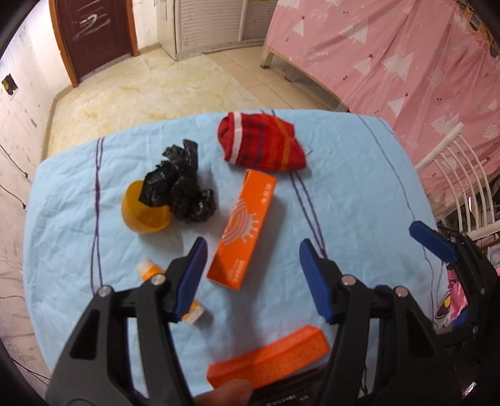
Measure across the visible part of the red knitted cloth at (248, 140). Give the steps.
Physical span ≈ 7.8 cm
Edge pixels: (218, 139), (298, 144)
Apparent span = sqrt((298 - 218)^2 + (144 - 139)^2) = 80 px
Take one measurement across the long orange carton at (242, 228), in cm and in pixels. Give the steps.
Physical span ≈ 2.4 cm
Edge pixels: (227, 223), (259, 235)
Apparent span = sqrt((259 - 227)^2 + (235 - 223)^2) = 34 px
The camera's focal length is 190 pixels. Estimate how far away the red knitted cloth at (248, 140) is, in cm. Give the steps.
Distance = focal length * physical span / apparent span = 190 * 7.8 / 80 = 18.5 cm
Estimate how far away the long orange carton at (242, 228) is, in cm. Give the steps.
Distance = focal length * physical span / apparent span = 190 * 2.4 / 34 = 13.4 cm
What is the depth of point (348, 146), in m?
0.223
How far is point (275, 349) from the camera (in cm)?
10.6
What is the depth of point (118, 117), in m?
1.092
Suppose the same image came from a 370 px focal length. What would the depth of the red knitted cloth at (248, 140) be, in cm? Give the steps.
Distance = focal length * physical span / apparent span = 370 * 7.8 / 80 = 36.1 cm
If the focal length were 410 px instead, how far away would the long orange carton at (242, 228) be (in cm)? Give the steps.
Distance = focal length * physical span / apparent span = 410 * 2.4 / 34 = 28.9 cm
